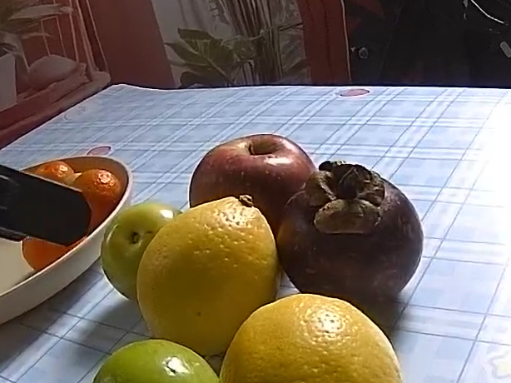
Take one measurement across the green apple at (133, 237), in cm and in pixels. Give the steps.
True size ≈ 4.2 cm
Endpoints: (111, 283), (152, 201)
Size in pixels = √((152 - 111)² + (283 - 201)²) = 92 px
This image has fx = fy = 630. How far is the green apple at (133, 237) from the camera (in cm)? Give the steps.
Depth = focal length × true size / size in pixels = 630 × 4.2 / 92 = 28.8 cm
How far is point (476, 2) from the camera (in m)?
0.836
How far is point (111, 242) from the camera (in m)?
0.277
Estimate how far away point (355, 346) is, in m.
0.154
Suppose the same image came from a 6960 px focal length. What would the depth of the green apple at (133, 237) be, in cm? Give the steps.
Depth = focal length × true size / size in pixels = 6960 × 4.2 / 92 = 317.7 cm
